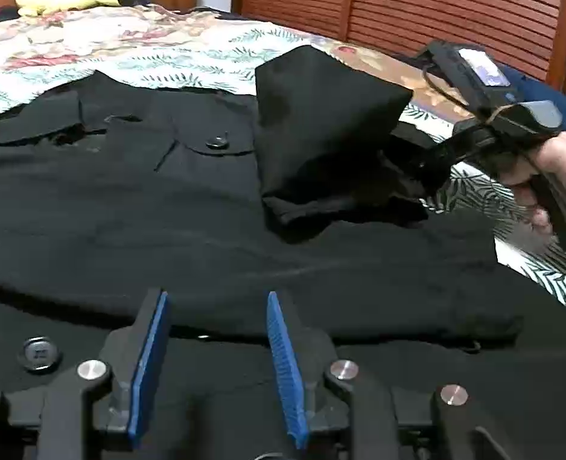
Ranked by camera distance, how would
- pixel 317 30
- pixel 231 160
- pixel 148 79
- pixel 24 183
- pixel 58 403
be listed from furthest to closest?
pixel 317 30
pixel 148 79
pixel 231 160
pixel 24 183
pixel 58 403

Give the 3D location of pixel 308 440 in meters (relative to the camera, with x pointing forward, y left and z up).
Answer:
(0.070, -0.007, -0.045)

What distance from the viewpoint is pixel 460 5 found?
0.718m

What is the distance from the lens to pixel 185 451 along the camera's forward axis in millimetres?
130

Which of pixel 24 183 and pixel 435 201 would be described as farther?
pixel 435 201

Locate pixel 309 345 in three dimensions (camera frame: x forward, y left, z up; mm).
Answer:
(95, -8, -30)

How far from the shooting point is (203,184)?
0.316 metres

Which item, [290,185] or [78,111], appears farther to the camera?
[78,111]

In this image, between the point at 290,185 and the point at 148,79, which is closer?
the point at 290,185

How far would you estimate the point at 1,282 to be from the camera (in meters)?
0.171

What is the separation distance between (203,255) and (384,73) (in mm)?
617

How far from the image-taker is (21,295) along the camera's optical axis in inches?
6.79

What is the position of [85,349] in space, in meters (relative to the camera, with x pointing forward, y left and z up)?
(0.167, 0.100, -0.065)

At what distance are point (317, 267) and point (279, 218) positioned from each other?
54 millimetres

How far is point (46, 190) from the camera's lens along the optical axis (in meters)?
0.262

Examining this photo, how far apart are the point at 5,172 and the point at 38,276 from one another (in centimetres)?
15.2

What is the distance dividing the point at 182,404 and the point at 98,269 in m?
0.108

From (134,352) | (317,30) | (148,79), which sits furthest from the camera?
(317,30)

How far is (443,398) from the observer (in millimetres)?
74

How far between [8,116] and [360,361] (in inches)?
18.67

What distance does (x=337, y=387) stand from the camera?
0.079 m

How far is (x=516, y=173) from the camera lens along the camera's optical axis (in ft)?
0.905

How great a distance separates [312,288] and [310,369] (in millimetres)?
128
